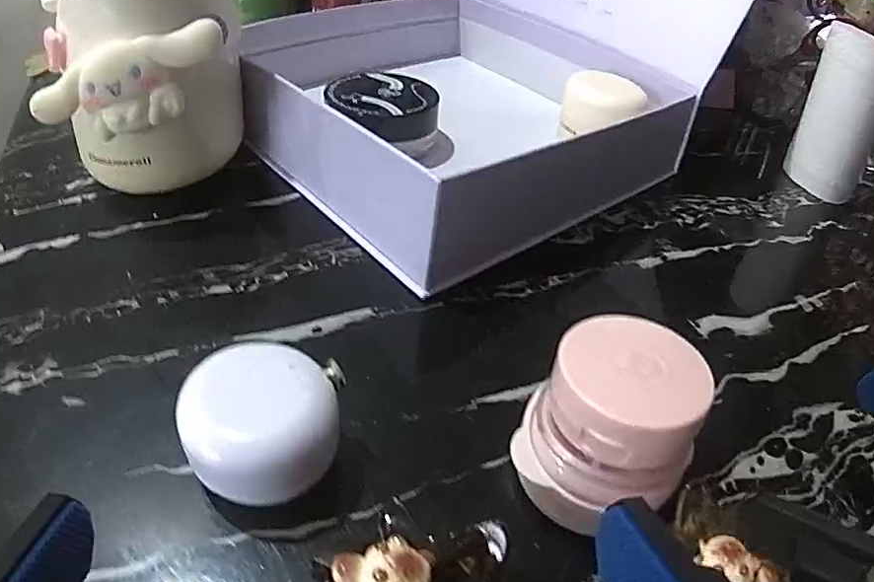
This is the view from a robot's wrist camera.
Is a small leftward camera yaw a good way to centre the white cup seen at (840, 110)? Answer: No.
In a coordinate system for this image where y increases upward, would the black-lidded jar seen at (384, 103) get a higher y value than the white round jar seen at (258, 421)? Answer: Yes.
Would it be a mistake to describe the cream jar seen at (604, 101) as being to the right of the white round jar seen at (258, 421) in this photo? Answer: No.
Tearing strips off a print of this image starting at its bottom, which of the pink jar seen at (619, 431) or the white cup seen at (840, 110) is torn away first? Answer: The pink jar.
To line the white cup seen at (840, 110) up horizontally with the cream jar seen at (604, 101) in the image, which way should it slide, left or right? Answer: Left.
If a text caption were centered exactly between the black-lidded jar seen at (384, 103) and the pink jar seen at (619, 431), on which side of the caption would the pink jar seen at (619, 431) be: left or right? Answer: Right.
